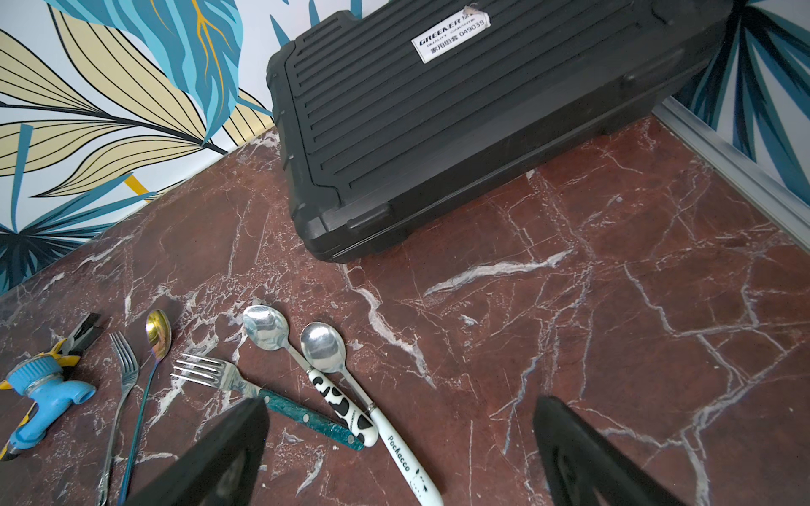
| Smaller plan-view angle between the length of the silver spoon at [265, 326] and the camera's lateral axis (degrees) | 30 |
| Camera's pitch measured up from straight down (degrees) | 27 |
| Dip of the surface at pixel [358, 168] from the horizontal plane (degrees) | 2 |
